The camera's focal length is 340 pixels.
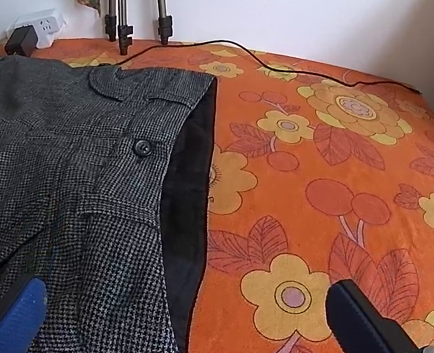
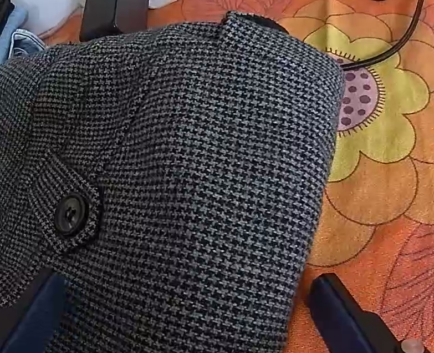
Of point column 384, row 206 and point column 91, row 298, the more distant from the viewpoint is point column 384, row 206.
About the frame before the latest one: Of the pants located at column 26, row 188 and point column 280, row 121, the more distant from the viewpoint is point column 280, row 121.
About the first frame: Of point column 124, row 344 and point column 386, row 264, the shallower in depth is point column 124, row 344.
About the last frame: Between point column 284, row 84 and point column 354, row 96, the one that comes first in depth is point column 284, row 84.
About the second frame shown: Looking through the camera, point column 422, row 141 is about 0.132 metres away.
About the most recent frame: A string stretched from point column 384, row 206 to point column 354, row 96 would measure 0.060 metres.
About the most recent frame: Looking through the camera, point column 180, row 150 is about 0.111 metres away.
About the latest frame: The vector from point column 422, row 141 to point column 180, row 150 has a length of 0.106 metres.
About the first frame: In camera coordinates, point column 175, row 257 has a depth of 0.205 metres.
